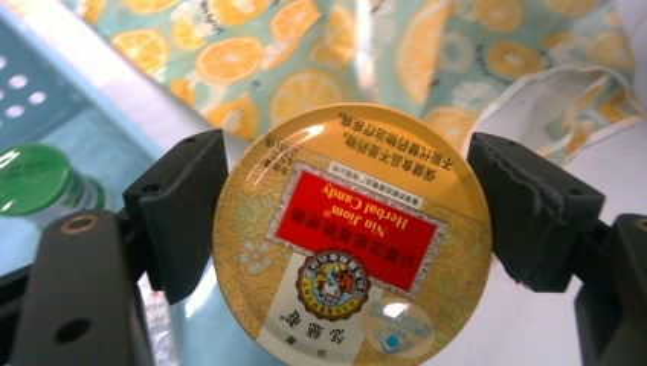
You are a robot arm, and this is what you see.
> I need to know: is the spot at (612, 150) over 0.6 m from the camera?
no
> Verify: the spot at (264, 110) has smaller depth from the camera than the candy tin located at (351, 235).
no
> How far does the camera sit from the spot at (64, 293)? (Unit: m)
0.048 m
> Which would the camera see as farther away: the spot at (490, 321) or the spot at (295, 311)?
the spot at (490, 321)
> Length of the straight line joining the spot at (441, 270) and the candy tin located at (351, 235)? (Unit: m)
0.022 m
